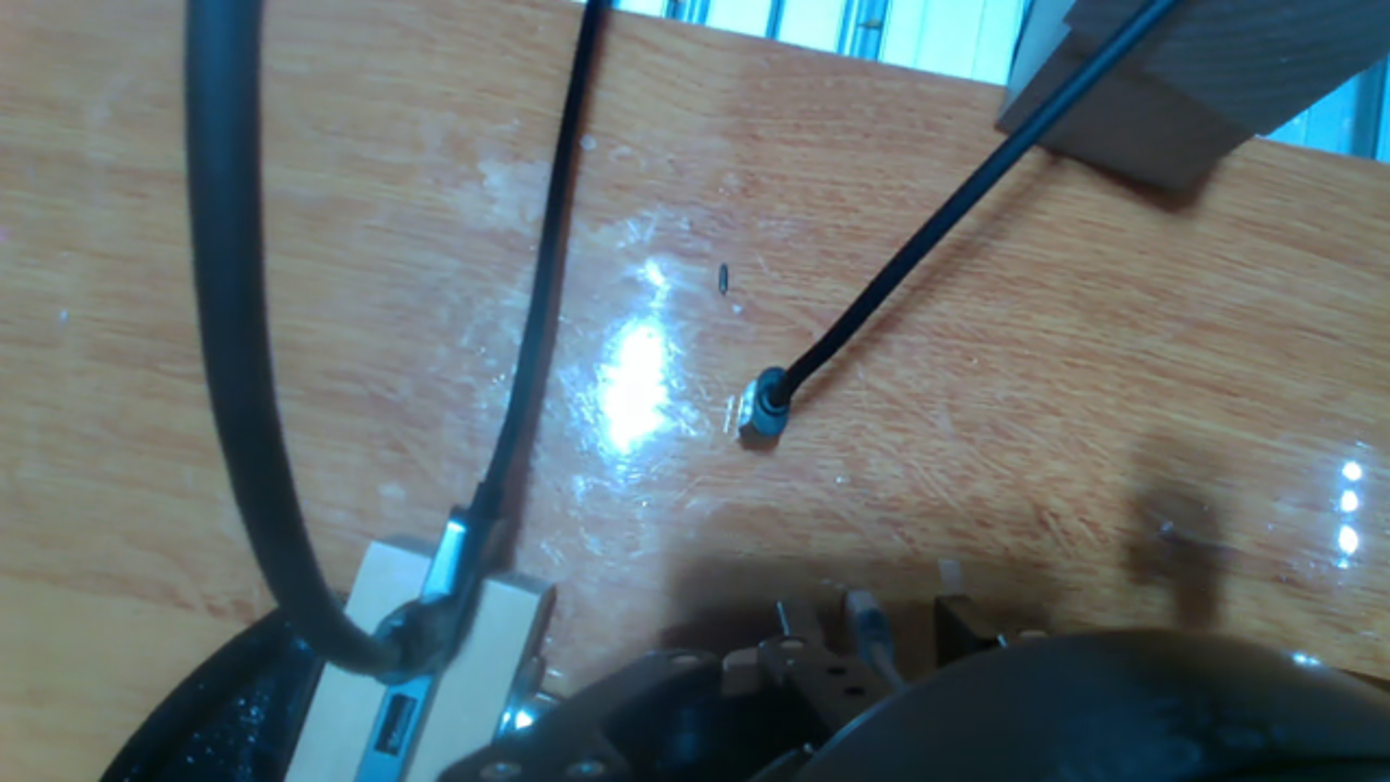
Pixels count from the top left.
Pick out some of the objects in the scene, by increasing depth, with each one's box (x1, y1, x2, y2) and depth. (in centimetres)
- black cable with connector: [185, 0, 610, 680]; 8.3 cm
- gray block: [999, 0, 1390, 189]; 19.5 cm
- black cable with connector: [743, 0, 1184, 437]; 20.8 cm
- beige connector block: [287, 541, 554, 782]; 21.1 cm

